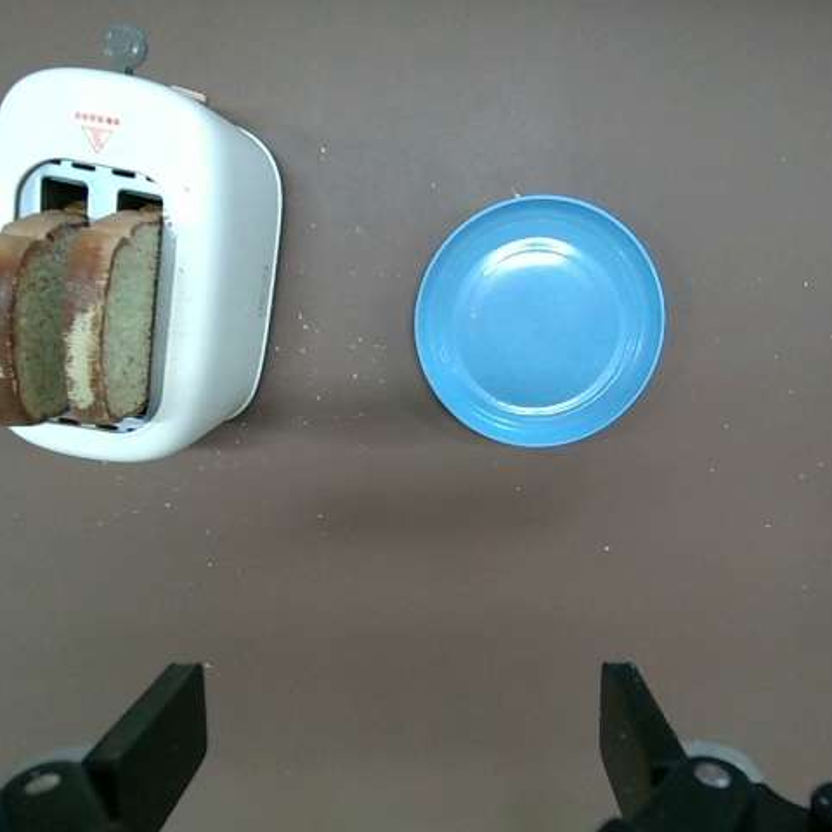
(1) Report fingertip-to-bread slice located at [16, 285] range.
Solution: The gap between the jaw tips and the bread slice located at [16, 285] is about 27.2 centimeters.
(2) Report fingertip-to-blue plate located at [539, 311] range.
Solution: The gap between the jaw tips and the blue plate is about 42.2 centimeters.
